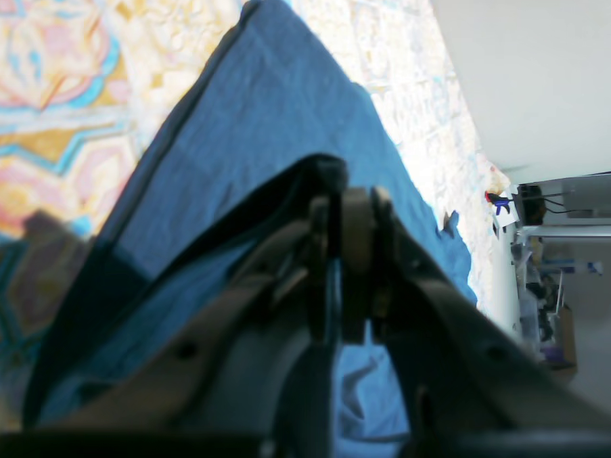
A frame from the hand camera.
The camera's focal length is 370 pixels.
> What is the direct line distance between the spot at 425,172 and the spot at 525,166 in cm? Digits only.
60
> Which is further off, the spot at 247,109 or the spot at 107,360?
spot at 247,109
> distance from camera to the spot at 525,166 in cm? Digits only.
95
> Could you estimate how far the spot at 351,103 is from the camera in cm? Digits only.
34
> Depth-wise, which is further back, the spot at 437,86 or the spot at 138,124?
spot at 437,86
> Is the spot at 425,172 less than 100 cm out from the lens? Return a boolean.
True
